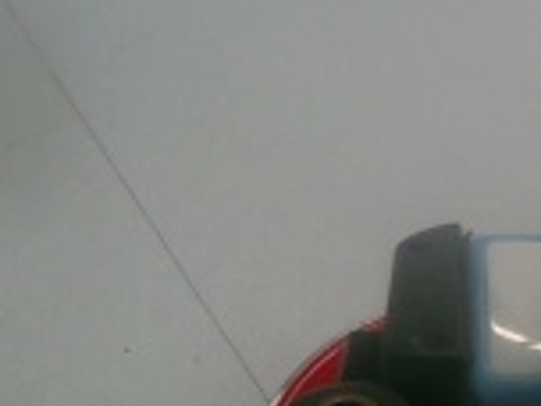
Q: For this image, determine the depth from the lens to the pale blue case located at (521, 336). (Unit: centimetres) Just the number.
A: 8.4
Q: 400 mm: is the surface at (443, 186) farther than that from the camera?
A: no
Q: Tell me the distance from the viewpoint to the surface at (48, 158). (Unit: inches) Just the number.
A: 9.1
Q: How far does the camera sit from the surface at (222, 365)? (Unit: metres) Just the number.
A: 0.176
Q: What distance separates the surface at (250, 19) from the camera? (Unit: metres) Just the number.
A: 0.255
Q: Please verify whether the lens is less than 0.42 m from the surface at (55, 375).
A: yes
